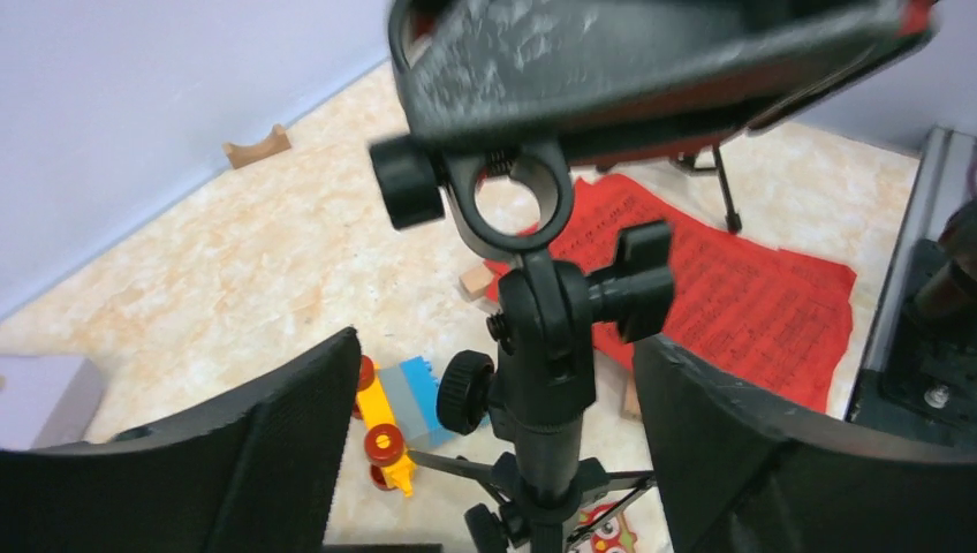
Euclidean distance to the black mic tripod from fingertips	1.5 in.
